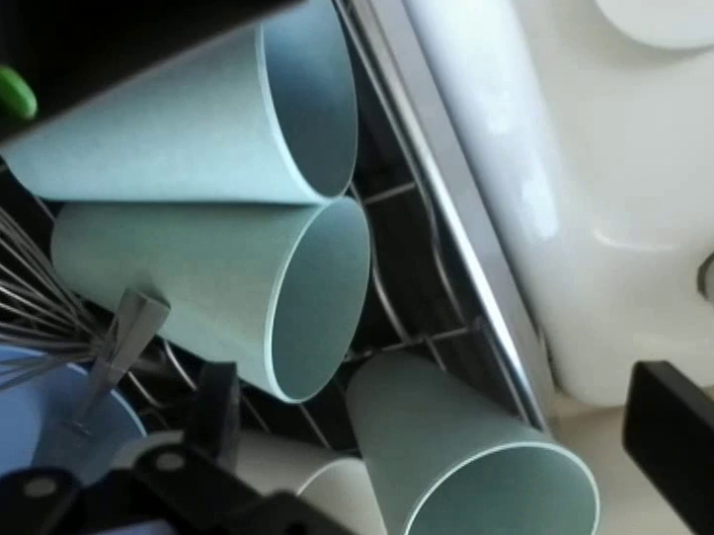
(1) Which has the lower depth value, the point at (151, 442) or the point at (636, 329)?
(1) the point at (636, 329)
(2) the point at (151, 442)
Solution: (2) the point at (151, 442)
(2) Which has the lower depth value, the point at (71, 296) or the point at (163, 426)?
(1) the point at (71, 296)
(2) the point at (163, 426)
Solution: (1) the point at (71, 296)
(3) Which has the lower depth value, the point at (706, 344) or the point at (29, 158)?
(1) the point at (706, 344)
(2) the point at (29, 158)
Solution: (2) the point at (29, 158)
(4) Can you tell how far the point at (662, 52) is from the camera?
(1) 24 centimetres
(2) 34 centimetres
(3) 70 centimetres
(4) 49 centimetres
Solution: (2) 34 centimetres
